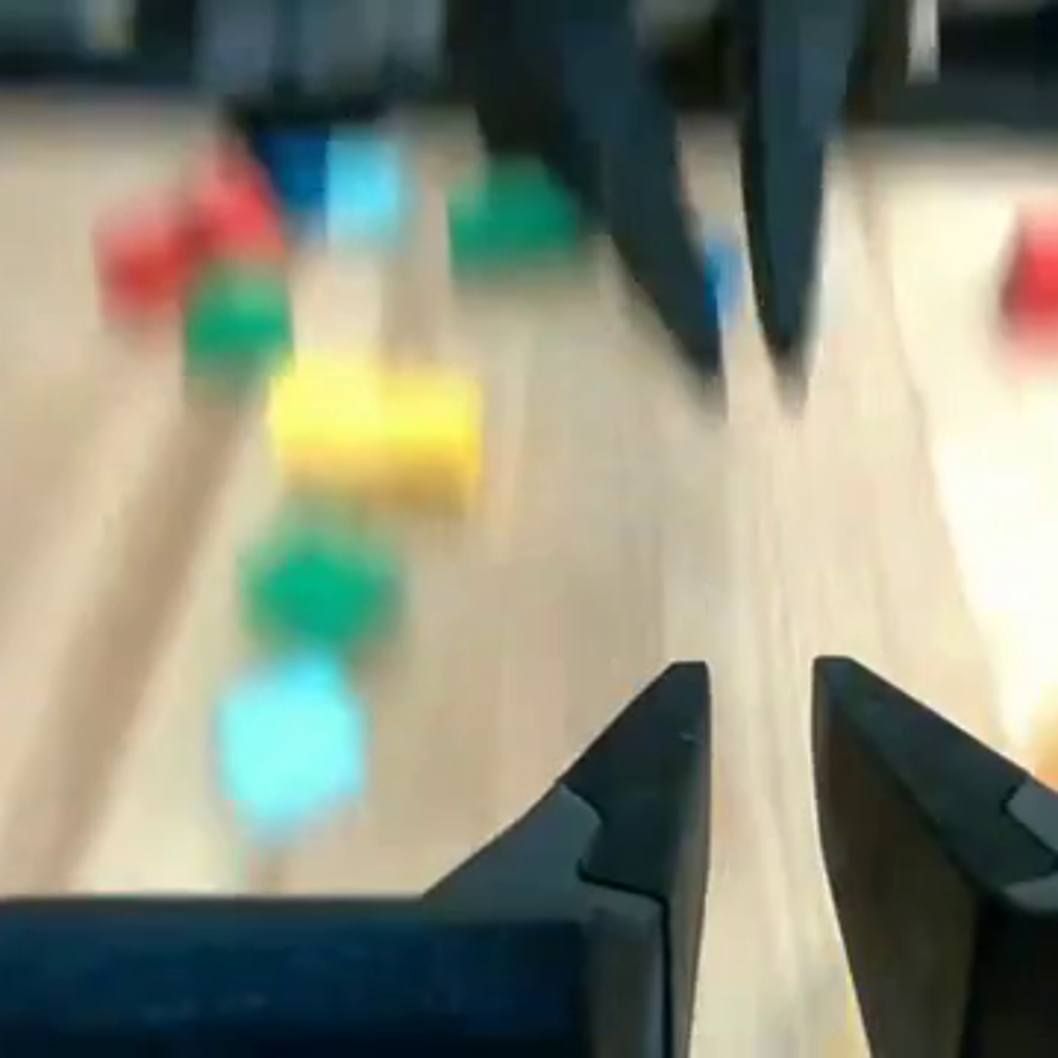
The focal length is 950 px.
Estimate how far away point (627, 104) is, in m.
0.149
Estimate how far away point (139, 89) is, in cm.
45.0
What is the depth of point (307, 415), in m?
0.295
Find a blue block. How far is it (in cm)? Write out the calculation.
Location: (289, 721)
Opposite edges: (218, 749), (362, 749)
Apparent size = 362 - 218 = 144 px
Physical size: about 3.3 cm
Distance = focal length * physical size / apparent size = 950 * 3.3 / 144 = 21.8 cm
